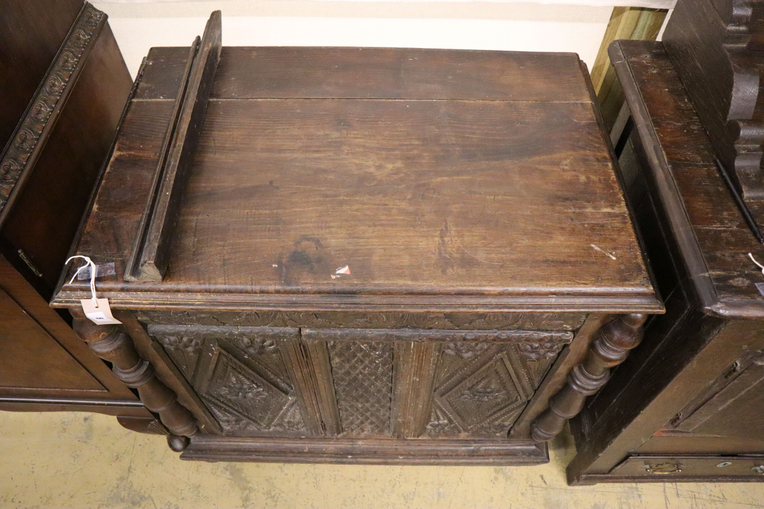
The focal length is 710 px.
Prompt: Before the grasp: does the string tag loop at 93,302 fit within a 0.072 feet grip aperture?
Response: no

Prompt: Estimate, in the real 3D scene, the distance from the carved front panel at 362,376 to the diamond carved panel at 486,385. Tell me briefly.
Response: Somewhere around 0.8 feet.

